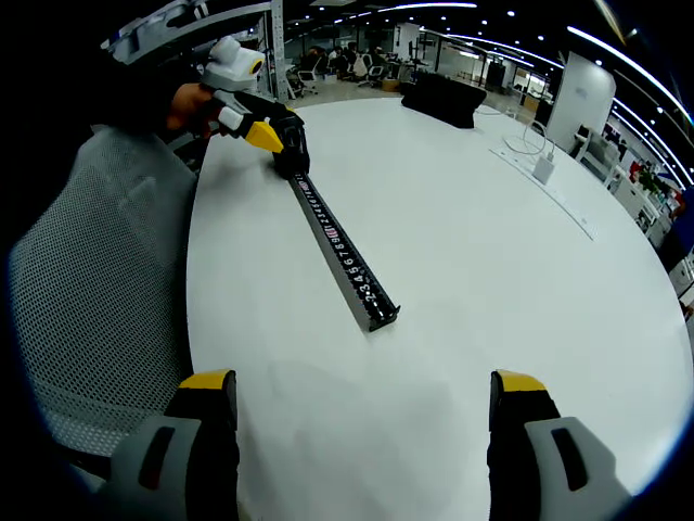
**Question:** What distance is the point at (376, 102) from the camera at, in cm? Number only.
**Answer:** 58.6

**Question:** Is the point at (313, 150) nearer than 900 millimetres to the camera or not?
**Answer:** yes

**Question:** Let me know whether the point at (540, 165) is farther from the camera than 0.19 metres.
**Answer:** yes

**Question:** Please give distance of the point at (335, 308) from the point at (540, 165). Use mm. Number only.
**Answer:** 479

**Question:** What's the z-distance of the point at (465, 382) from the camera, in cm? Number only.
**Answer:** 14.7

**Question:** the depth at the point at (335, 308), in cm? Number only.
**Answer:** 18.6

